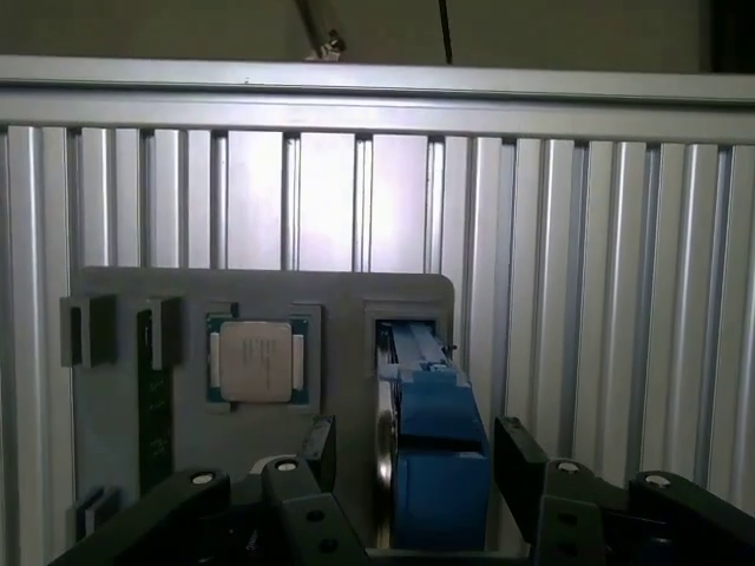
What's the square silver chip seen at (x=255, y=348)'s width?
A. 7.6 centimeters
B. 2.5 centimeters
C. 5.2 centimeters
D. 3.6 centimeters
D. 3.6 centimeters

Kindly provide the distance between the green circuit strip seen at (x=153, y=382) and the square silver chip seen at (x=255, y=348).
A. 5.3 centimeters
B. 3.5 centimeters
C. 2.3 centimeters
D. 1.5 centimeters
A. 5.3 centimeters

